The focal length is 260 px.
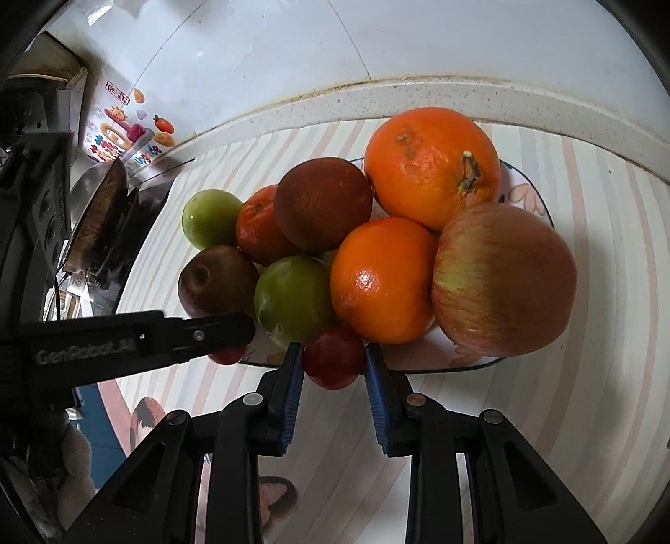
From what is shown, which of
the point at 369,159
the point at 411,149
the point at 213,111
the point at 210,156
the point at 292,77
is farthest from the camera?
the point at 210,156

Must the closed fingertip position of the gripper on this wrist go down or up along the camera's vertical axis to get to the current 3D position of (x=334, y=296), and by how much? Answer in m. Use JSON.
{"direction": "up", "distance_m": 0.030}

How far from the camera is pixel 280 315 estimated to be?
0.132 meters

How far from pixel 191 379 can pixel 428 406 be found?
0.770 feet

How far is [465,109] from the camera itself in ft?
0.610

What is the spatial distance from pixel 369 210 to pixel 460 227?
5.3cm

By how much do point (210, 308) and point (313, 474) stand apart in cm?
13.2

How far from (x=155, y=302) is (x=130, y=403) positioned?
0.536 feet

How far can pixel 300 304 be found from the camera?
0.426 ft

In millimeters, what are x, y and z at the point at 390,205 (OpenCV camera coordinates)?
(28, -38, 120)

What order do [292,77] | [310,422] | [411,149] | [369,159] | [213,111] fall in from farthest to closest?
1. [213,111]
2. [292,77]
3. [310,422]
4. [369,159]
5. [411,149]

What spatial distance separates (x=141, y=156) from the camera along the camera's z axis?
1.774 ft

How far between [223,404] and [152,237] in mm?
382

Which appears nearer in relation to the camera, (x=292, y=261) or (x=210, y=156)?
(x=292, y=261)

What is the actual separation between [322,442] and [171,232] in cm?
38.3

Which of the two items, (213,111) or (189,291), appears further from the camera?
(213,111)

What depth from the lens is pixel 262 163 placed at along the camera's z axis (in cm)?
30.5

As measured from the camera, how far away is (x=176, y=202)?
1.320ft

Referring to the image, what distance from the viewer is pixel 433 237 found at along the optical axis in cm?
11.4

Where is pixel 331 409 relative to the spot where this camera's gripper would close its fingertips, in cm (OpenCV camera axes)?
(-0.2, 4.5, 2.6)

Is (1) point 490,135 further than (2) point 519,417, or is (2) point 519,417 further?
(1) point 490,135

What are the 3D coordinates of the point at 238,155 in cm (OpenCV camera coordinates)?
(-14.7, -20.0, 34.9)

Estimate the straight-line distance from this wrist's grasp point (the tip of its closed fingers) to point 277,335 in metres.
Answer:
0.033

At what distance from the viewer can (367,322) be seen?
0.364 ft

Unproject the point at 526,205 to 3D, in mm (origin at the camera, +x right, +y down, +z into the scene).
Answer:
(119, -49, 123)

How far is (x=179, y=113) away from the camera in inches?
13.16

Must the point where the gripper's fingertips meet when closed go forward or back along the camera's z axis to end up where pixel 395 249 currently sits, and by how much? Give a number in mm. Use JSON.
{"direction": "back", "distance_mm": 23}
